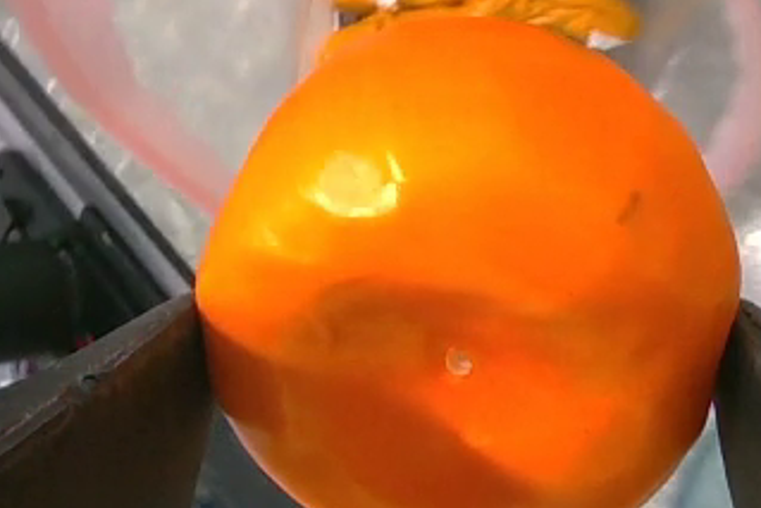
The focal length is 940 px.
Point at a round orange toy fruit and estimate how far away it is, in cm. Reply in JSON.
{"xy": [468, 277], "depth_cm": 11.5}
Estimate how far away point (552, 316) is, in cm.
11.6
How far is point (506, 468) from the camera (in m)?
0.13
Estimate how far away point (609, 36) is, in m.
0.26
